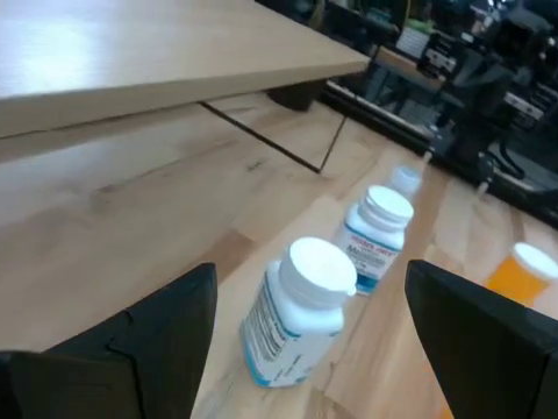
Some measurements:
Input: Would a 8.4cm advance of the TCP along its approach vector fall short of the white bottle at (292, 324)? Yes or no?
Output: no
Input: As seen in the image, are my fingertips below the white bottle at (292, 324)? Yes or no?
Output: No.
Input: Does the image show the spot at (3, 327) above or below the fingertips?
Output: The spot at (3, 327) appears below the fingertips in the image.
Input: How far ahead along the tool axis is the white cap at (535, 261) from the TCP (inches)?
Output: 8in more.
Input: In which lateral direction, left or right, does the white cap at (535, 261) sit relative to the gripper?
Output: That's right.
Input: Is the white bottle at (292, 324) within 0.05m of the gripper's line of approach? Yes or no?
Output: no
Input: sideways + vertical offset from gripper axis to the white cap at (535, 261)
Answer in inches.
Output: Move the gripper 9in to the right and 4in down.
